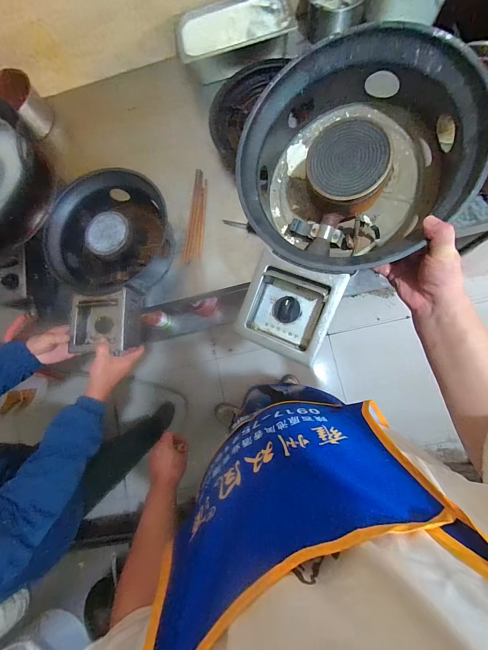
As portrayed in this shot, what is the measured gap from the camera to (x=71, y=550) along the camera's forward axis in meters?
1.026

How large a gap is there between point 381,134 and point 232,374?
48.53 inches

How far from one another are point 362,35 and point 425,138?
17.9 centimetres

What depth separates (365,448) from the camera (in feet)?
0.968

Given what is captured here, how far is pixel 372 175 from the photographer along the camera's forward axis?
15.60 inches

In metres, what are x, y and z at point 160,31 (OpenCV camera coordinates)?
(-0.251, -0.872, 0.798)

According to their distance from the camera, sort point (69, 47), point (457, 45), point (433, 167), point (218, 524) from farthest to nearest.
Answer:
point (69, 47) → point (433, 167) → point (457, 45) → point (218, 524)

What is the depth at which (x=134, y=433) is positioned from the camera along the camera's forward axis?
4.604 feet

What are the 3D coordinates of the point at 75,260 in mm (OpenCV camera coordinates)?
(-457, -175, 739)

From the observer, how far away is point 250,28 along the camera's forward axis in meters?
0.772

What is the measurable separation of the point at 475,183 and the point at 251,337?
353 millimetres

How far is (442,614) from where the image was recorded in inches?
6.39

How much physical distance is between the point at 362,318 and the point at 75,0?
1.423m

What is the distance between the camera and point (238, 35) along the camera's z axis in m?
0.775

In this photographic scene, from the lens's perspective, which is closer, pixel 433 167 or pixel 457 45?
pixel 457 45

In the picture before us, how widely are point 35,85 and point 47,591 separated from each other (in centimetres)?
164.4

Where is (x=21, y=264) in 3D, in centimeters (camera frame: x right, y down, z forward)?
(-55.7, -15.4, 68.4)

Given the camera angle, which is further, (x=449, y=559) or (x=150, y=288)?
(x=150, y=288)

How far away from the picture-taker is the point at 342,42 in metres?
0.388

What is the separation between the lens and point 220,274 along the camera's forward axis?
74.2 centimetres

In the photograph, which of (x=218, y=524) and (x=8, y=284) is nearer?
(x=218, y=524)

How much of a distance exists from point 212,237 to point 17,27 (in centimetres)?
75.3

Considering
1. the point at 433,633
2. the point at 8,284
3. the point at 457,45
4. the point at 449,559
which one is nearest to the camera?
the point at 433,633
